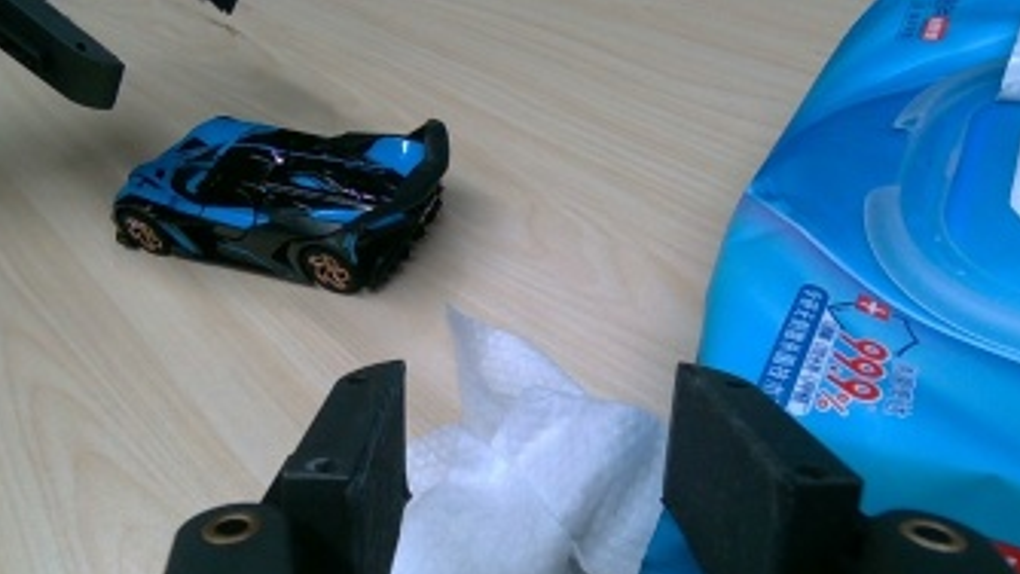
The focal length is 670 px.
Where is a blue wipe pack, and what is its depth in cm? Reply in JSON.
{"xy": [917, 291], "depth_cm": 13.9}
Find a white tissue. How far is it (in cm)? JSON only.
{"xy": [532, 508], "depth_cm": 15.2}
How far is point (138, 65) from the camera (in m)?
0.404
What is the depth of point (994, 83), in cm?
17.3
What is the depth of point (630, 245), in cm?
24.3
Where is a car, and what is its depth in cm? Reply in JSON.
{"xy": [300, 206], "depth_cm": 24.0}
